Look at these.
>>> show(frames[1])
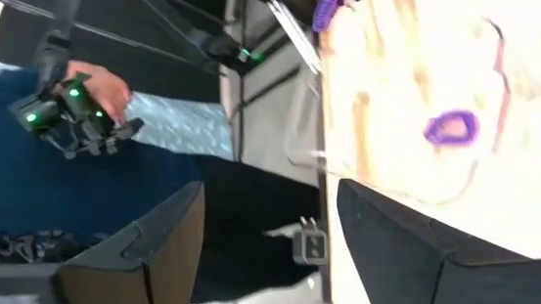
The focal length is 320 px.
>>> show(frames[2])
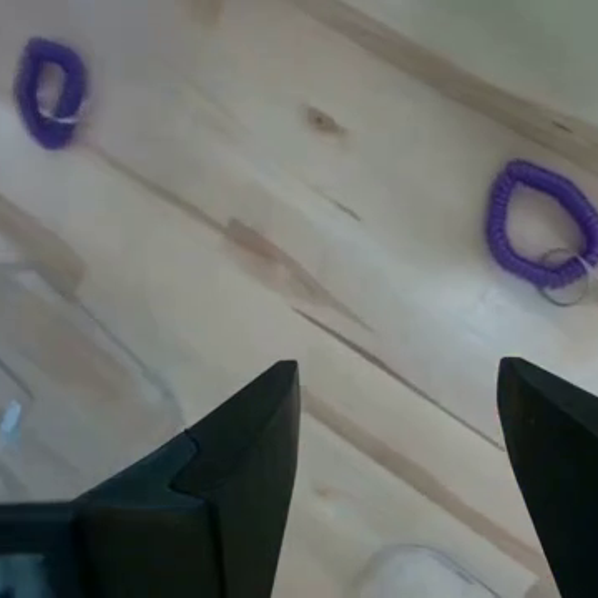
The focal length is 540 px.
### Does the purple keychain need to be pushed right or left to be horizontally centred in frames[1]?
left

